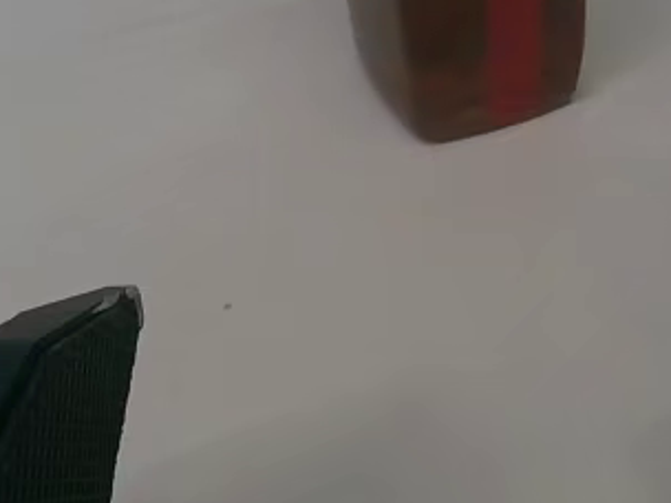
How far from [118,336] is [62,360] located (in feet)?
0.06

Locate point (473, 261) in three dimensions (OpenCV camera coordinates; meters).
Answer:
(0.028, 0.002, 0.173)

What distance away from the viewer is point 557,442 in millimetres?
133

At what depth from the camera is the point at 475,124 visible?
19.8cm

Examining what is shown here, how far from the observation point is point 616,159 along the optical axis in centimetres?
18.8

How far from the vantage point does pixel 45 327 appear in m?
0.08

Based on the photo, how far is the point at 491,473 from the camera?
13.2cm

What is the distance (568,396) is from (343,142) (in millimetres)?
93

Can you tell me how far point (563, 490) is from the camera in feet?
0.41

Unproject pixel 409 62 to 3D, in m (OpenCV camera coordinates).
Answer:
(0.016, -0.040, 0.184)

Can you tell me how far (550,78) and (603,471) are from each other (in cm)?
9.9

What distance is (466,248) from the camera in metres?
0.18

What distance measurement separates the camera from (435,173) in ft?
0.64

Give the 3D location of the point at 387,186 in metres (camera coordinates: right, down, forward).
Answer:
(0.012, -0.015, 0.195)

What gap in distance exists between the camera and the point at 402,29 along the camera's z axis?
17.9 centimetres

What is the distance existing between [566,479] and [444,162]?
8.9 cm

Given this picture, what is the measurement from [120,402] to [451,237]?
98 mm
